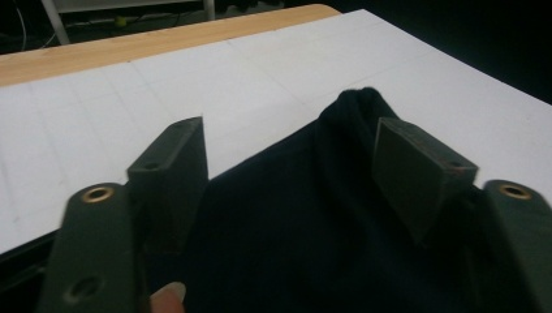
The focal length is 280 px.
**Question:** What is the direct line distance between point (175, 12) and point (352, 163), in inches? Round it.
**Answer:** 78 in

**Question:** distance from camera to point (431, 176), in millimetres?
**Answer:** 75 mm

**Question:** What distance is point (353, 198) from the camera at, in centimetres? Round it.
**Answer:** 19 cm

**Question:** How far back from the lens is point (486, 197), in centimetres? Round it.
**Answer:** 7 cm

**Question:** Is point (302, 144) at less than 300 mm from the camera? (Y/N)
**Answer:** Y

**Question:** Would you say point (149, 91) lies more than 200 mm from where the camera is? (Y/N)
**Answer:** Y

